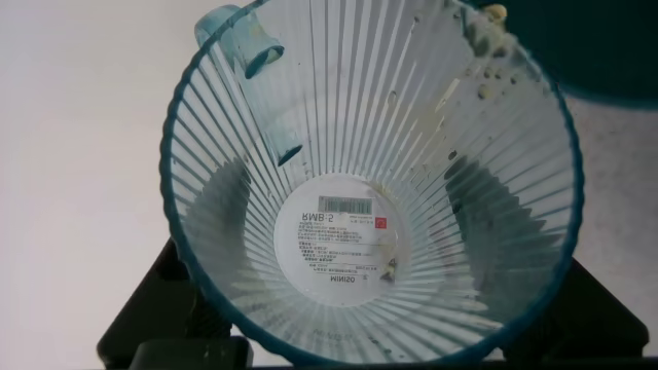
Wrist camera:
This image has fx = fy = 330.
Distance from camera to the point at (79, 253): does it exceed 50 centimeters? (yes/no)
No

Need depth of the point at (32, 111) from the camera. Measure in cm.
25.6 centimeters

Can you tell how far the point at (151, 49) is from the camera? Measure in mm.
263 millimeters

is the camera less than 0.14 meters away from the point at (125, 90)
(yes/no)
No

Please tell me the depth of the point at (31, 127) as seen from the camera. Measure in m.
0.254 meters

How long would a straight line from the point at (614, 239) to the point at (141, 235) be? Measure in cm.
39.4 centimeters

